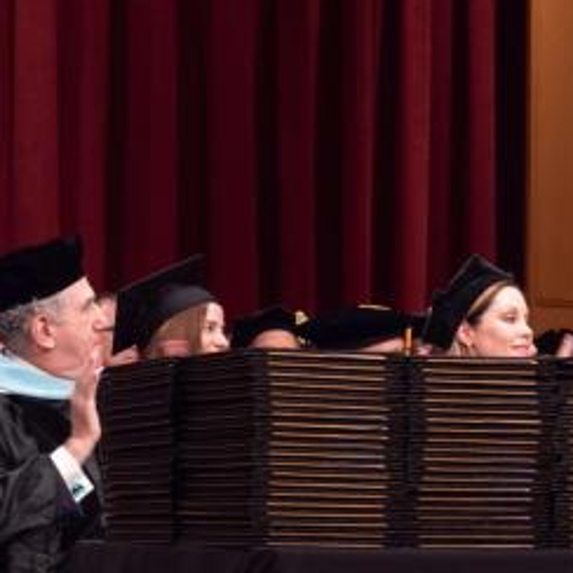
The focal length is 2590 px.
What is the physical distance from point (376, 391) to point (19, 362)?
2102 millimetres

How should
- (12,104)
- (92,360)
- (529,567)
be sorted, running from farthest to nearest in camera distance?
(12,104), (92,360), (529,567)

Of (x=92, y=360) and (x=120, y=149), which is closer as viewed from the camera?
(x=92, y=360)

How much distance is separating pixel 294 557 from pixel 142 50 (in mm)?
5760

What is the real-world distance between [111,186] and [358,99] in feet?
3.35

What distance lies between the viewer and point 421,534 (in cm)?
417

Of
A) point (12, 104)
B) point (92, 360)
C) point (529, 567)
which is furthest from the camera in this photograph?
point (12, 104)

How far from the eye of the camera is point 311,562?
3983 millimetres

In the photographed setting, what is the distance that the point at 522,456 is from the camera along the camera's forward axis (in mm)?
4263

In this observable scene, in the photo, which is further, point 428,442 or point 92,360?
point 92,360

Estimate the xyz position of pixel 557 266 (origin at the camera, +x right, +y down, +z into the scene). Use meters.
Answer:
(1.04, -0.08, 9.97)

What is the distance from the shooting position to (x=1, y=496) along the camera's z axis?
5839 millimetres

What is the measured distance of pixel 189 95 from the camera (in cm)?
977

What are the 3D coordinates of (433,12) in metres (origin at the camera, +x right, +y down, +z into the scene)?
(0.57, -1.06, 10.10)

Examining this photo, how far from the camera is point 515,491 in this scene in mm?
4250

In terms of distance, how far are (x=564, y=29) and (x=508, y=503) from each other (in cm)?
603

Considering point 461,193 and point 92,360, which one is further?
point 461,193

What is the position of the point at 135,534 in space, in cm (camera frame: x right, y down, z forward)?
(-26, 43, 452)

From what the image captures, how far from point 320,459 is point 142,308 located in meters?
2.25

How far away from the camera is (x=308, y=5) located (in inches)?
388

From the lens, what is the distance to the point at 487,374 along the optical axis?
167 inches

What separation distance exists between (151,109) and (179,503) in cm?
532

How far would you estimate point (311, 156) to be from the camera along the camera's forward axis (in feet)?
32.4
